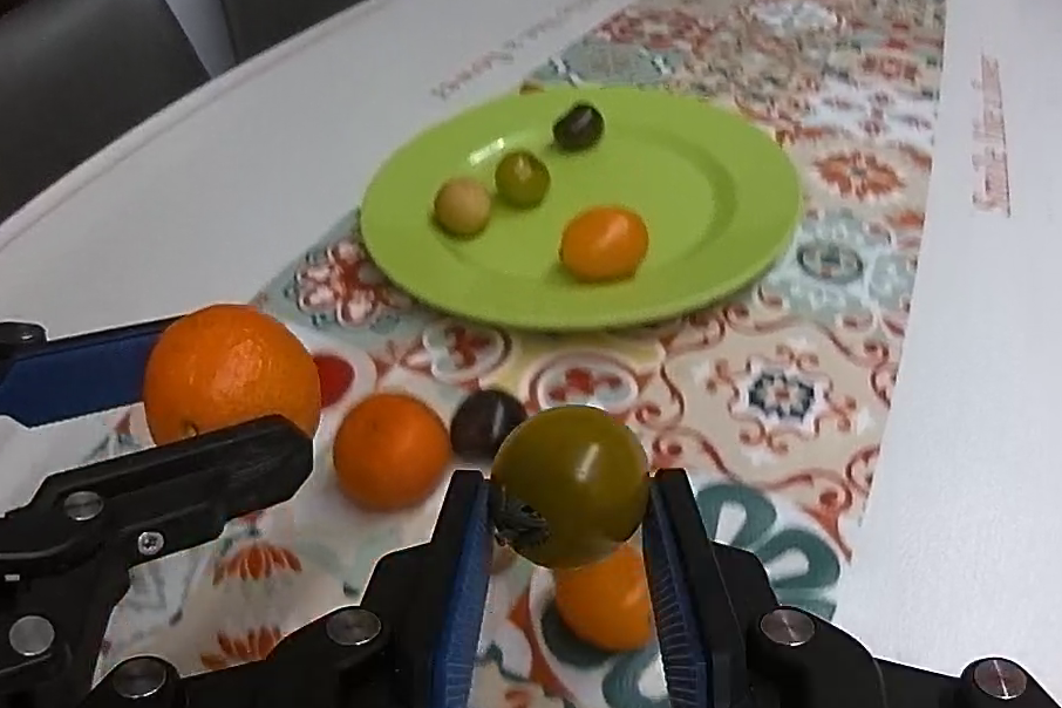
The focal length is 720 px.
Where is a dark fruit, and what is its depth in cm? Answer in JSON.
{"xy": [481, 422], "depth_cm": 24.3}
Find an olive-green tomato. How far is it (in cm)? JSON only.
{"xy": [572, 485], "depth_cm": 10.9}
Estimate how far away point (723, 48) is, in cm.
54.7
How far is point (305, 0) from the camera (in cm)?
108.1
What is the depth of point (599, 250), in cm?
30.7
